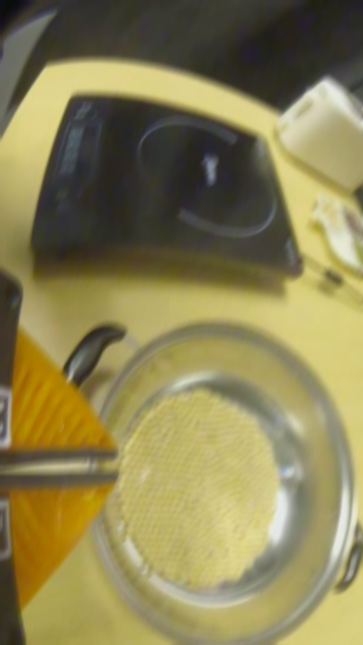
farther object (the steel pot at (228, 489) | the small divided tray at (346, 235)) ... the small divided tray
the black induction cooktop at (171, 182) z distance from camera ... 398 mm
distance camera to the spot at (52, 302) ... 344 mm
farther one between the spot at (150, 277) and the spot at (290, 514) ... the spot at (150, 277)
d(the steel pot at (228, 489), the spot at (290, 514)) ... 81 mm
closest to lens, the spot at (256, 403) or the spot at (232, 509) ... the spot at (232, 509)
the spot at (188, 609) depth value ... 220 mm
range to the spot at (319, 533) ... 279 mm
